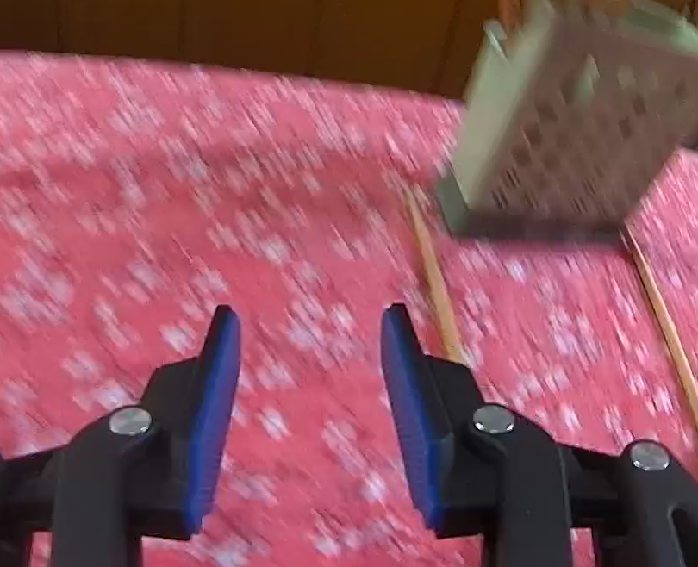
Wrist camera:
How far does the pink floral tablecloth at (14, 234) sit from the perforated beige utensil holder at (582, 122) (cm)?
28.4 cm.
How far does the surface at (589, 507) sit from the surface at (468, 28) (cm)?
148.3 cm.
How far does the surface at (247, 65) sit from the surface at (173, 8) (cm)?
26.8 cm.
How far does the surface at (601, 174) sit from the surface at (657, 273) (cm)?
9.3 cm.
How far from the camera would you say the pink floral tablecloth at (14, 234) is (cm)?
22.0 cm.
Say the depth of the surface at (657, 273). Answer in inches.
12.0 in.
